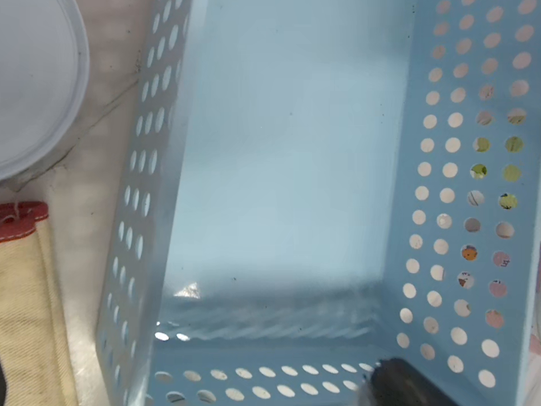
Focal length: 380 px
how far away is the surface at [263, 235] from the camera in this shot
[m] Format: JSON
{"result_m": 0.233}
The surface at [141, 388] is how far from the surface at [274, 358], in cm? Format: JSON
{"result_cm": 11.9}
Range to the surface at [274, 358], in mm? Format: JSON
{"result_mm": 225}
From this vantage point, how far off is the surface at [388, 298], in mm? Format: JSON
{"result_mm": 292}
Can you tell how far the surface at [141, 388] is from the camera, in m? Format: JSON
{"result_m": 0.115}
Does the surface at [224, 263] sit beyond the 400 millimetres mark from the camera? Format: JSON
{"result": false}
